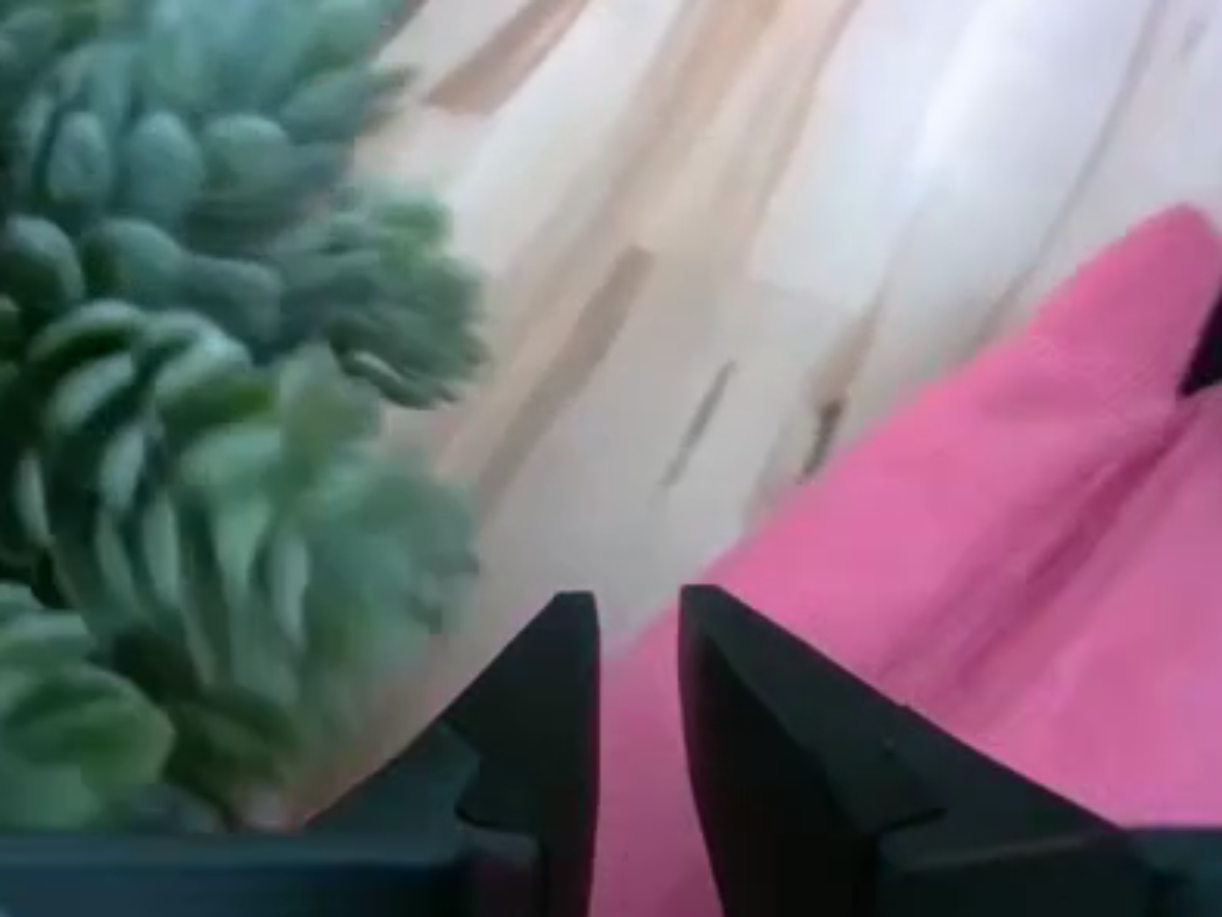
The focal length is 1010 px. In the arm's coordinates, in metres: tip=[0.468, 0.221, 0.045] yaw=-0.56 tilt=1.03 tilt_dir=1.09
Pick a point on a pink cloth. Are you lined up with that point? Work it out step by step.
Pink cloth: at (1195, 617)
Going straight down, the gripper lands at: (647, 767)
Offset right in the image ≈ 0.074 m
Offset up in the image ≈ 0.015 m
Image right, in the arm's axes = (cos(yaw), sin(yaw)) = (cos(-0.56), sin(-0.56)) = (0.847, -0.531)
Image up, in the arm's axes = (-sin(yaw), cos(yaw)) = (0.531, 0.847)
Move = offset right * image right + offset up * image up = 0.074 * (0.847, -0.531) + 0.015 * (0.531, 0.847) = (0.071, -0.027) m
Target = tip + move = (0.468, 0.221) + (0.071, -0.027) = (0.539, 0.194) m
Distance to move = sqrt(0.071^2 + (-0.027)^2) = 0.076 m
Lined up (within 0.02 m)? 0.076 >= 0.02, so no
